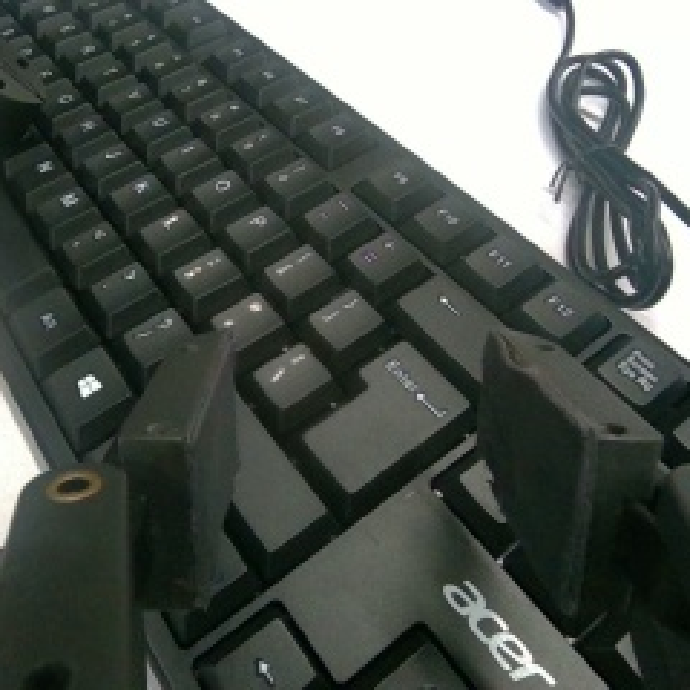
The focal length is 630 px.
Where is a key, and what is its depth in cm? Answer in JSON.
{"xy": [409, 418], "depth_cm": 13.2}
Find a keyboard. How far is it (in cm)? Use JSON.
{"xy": [205, 202], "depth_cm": 17.3}
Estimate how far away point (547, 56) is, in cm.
24.8
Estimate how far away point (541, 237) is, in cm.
19.1
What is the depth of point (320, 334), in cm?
14.5
